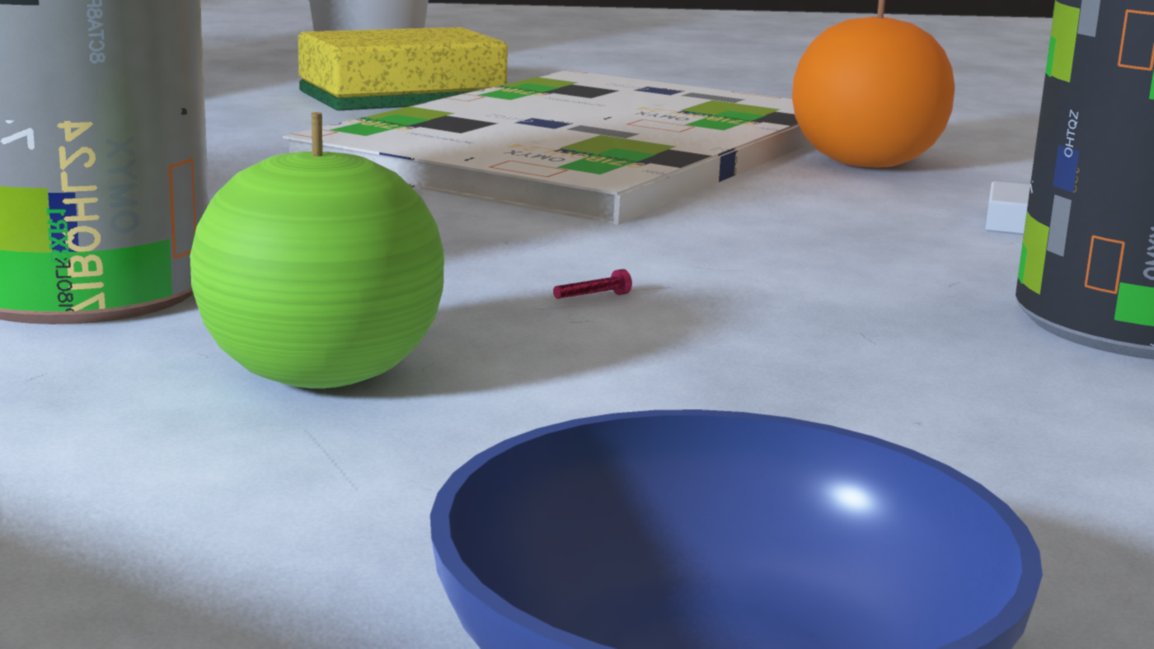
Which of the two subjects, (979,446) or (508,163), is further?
(508,163)

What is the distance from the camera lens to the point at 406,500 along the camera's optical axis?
31.1cm

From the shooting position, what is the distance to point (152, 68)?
396 mm

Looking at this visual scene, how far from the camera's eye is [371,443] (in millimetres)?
338

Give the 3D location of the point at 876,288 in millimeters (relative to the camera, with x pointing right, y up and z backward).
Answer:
(93, 11, -467)

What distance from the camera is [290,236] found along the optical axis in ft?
1.109

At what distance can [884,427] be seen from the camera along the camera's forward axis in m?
0.359

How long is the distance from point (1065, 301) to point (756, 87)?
16.50 inches

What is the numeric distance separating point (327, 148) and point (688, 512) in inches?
13.57

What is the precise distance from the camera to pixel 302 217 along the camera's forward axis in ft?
1.114

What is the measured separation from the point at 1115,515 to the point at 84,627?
206mm

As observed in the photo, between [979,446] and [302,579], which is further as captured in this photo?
[979,446]

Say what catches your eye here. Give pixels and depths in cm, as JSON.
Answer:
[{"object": "sponge", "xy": [397, 66], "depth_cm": 71.6}]

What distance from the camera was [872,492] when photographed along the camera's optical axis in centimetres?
27.4

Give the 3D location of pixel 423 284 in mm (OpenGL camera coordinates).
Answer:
(-36, 9, -354)

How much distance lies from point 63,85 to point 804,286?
223mm

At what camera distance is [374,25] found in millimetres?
807

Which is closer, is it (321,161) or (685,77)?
(321,161)
